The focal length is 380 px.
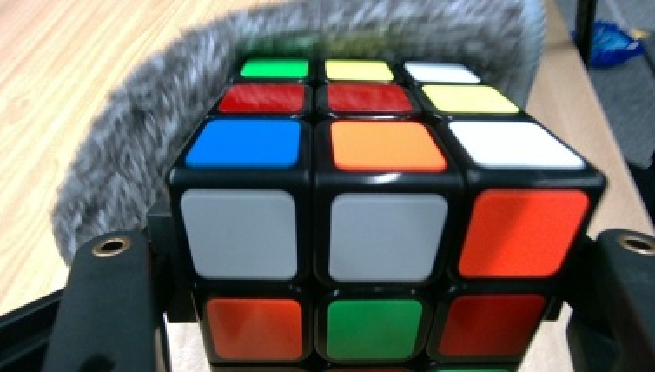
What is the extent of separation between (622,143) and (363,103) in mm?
1229

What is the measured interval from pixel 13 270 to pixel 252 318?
0.217 meters

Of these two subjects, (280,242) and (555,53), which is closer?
(280,242)

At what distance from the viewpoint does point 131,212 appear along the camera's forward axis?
91mm

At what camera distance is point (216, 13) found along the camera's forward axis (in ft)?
1.136

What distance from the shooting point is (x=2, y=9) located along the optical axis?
0.396 metres

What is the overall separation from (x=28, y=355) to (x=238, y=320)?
0.119 feet

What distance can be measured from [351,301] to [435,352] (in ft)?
0.073

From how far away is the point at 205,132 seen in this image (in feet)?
0.216

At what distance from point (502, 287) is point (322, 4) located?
8.5 centimetres

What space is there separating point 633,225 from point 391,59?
166 millimetres

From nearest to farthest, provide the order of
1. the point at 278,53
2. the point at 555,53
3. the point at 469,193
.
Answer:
the point at 469,193 < the point at 278,53 < the point at 555,53

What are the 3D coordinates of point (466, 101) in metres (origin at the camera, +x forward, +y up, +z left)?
(0.077, 0.017, -0.029)

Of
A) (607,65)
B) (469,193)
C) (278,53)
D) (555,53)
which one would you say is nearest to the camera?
(469,193)

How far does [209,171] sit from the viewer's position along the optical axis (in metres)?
0.057

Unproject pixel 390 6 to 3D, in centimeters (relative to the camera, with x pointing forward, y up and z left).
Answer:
(10.1, 4.9, -1.7)

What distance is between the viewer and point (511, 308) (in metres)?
0.071

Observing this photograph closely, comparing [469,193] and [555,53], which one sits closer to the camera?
[469,193]

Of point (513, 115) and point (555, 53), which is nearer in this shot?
point (513, 115)

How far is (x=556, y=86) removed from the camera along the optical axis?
247 millimetres

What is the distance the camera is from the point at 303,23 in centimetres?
10.2

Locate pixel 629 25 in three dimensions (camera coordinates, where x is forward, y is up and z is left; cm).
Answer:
(131.1, 56.1, -105.4)

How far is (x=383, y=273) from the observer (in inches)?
2.60
